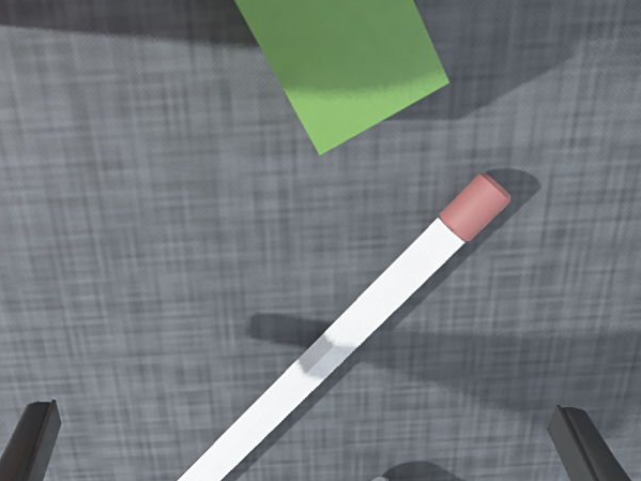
The depth of the block is 110 mm.
The depth of the pencil is 156 mm.
The depth of the spot at pixel (x=616, y=48) is 137 mm.
The depth of the spot at pixel (x=20, y=266) is 155 mm.
The depth of the spot at pixel (x=620, y=208) is 152 mm.
